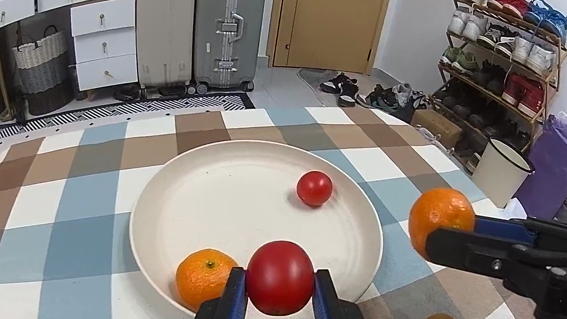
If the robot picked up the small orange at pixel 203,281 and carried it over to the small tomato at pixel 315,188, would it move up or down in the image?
up

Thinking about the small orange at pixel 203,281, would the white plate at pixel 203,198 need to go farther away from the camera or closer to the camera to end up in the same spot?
closer

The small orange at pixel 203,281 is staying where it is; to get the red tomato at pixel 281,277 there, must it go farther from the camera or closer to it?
farther

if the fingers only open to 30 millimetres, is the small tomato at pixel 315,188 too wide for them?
yes

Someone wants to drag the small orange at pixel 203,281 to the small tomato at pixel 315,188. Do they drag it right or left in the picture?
right

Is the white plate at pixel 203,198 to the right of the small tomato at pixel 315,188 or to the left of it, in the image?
left

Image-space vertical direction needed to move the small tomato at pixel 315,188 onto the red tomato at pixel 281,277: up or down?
down

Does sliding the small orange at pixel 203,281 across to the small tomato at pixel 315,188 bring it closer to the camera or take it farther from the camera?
farther

